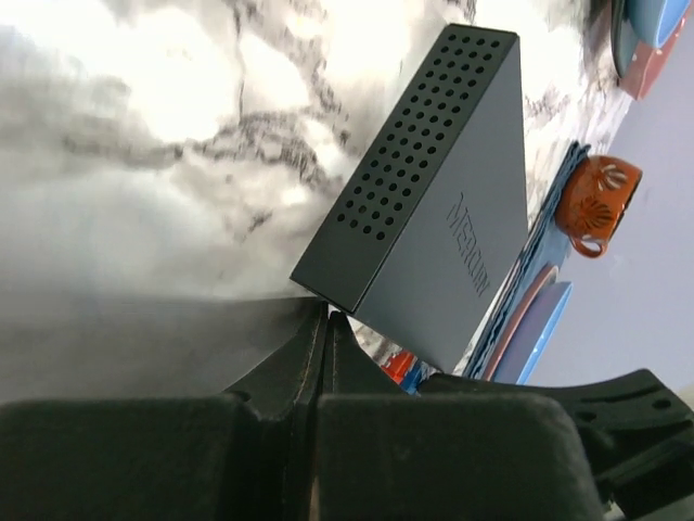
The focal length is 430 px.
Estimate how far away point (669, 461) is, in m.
0.189
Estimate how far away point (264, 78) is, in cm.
9.2
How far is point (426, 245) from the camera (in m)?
0.141
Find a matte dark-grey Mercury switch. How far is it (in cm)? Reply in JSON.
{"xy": [413, 252], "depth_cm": 13.5}
